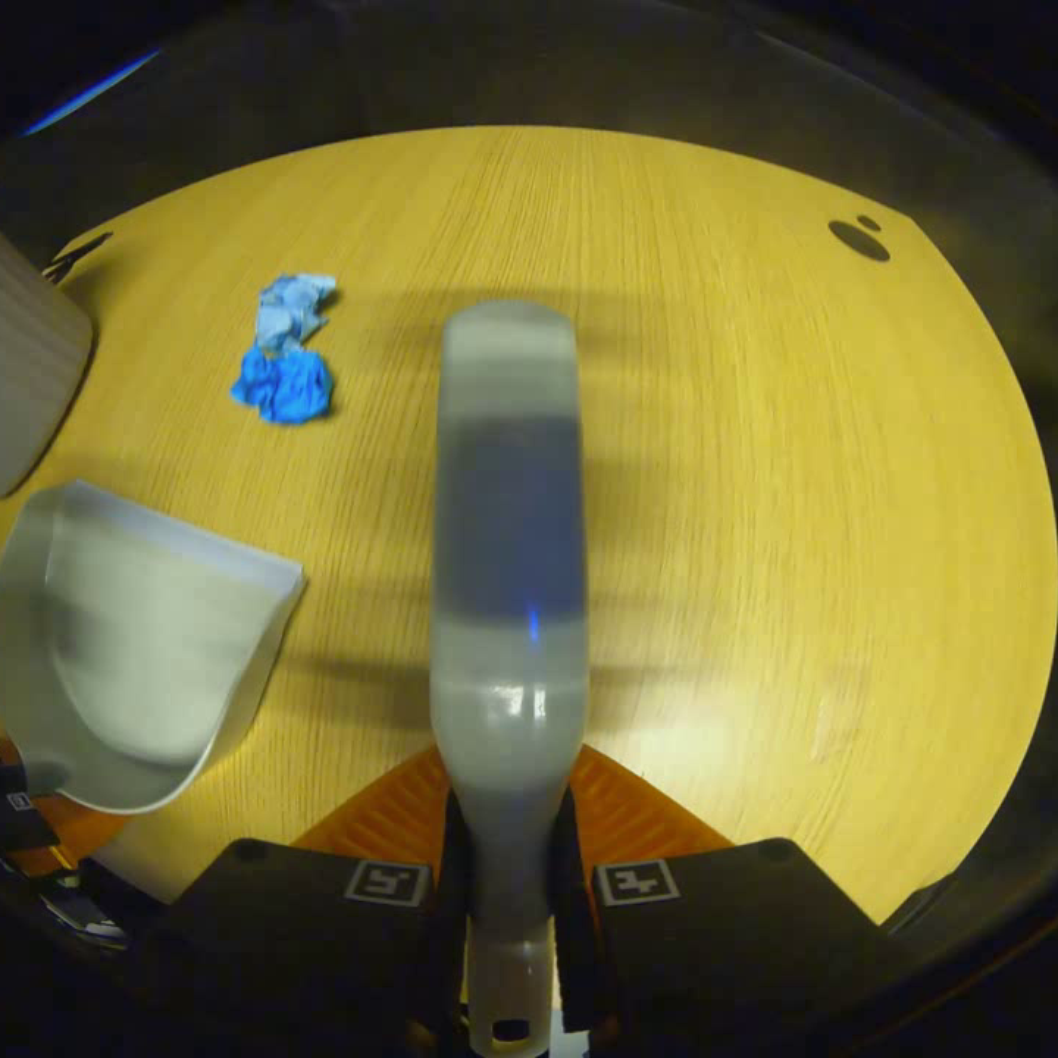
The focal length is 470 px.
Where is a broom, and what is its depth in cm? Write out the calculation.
Position in the image: (506, 529)
Edges: (431, 678), (588, 678)
Apparent span = 588 - 431 = 157 px
Actual span: about 3.7 cm
Distance = focal length * actual span / apparent span = 470 * 3.7 / 157 = 11.1 cm
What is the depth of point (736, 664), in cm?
17.7
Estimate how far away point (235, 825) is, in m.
0.175
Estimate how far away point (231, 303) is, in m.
0.226
